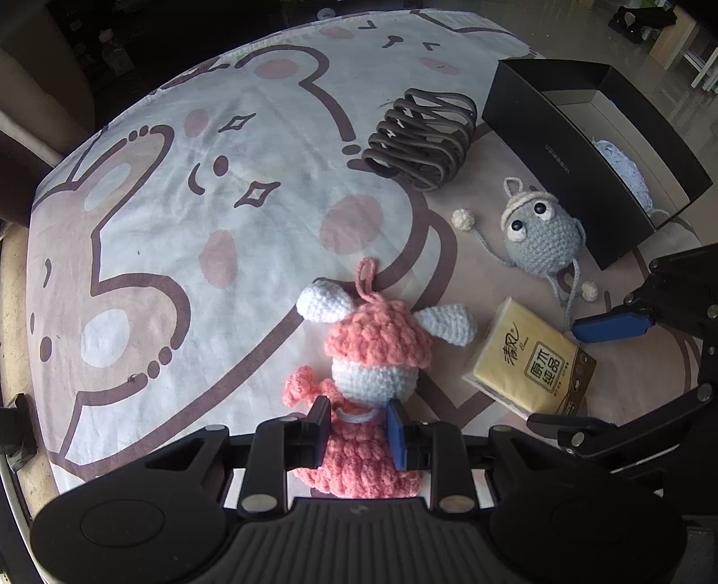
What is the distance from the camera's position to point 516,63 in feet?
0.627

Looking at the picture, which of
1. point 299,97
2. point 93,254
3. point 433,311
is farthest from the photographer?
point 299,97

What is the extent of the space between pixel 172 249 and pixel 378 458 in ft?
0.692

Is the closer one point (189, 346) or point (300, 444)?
point (300, 444)

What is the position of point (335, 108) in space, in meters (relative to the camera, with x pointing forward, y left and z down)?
(0.258, 0.020, -0.200)

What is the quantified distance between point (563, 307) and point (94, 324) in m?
0.369

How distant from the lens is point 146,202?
0.241 metres

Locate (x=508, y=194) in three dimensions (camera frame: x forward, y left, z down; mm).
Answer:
(229, -118, -105)

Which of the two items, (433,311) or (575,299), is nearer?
(433,311)

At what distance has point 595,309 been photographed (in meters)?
0.206

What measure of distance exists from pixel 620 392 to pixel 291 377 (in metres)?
0.235

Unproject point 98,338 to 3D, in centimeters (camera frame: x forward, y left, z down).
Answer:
(21.5, 21.3, 0.8)

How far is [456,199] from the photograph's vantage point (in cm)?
22.9

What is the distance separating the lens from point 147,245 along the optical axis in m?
0.230

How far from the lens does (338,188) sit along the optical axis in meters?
0.233

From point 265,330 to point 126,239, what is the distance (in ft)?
0.542

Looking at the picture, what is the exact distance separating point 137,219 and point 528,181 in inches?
13.31

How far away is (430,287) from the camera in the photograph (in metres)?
0.212

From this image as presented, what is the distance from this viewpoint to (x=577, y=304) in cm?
20.7

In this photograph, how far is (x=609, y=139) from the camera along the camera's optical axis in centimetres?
25.5

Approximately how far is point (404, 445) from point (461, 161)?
0.185 meters

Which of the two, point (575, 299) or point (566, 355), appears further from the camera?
point (575, 299)

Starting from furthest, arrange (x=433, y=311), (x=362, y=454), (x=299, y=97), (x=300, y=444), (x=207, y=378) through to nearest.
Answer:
(x=299, y=97), (x=207, y=378), (x=433, y=311), (x=362, y=454), (x=300, y=444)
